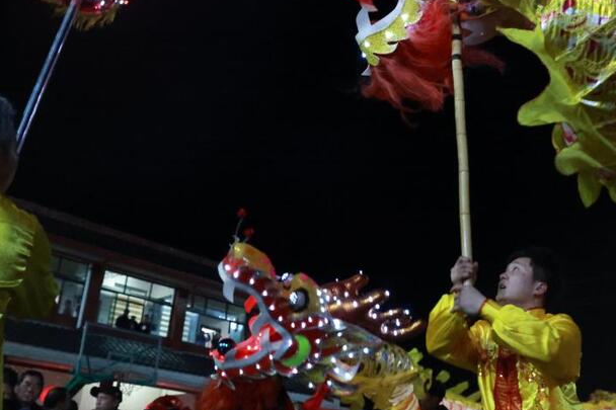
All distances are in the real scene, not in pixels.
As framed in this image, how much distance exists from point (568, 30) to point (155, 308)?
2252 centimetres

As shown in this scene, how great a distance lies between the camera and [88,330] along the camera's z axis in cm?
2029

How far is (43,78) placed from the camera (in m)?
3.86

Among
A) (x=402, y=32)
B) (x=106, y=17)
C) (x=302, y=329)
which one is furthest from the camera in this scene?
(x=302, y=329)

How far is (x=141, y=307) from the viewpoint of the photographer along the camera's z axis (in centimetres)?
2351

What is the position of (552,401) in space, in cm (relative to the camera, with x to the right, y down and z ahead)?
(108, 87, 335)

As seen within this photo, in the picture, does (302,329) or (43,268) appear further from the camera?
(302,329)

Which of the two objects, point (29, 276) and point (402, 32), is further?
point (402, 32)

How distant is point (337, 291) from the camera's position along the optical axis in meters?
11.2

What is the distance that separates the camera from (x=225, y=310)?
26162 mm

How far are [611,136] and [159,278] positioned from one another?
2235 cm

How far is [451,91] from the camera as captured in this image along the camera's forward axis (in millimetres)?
3796

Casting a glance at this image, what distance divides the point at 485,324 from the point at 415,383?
8.68 m

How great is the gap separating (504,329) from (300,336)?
245 inches

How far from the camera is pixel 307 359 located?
31.8ft

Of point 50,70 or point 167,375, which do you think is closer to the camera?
point 50,70

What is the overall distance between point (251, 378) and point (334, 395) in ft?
16.8

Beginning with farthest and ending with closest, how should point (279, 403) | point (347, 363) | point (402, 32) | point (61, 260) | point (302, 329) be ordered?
point (61, 260) → point (347, 363) → point (302, 329) → point (279, 403) → point (402, 32)

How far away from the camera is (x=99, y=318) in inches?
861

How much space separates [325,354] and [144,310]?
45.9 ft

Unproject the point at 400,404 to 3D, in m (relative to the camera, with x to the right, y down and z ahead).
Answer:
(1.43, 3.04, 11.83)

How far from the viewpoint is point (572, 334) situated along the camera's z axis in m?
3.28

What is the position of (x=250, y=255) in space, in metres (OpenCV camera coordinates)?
(-0.72, 0.64, 10.03)
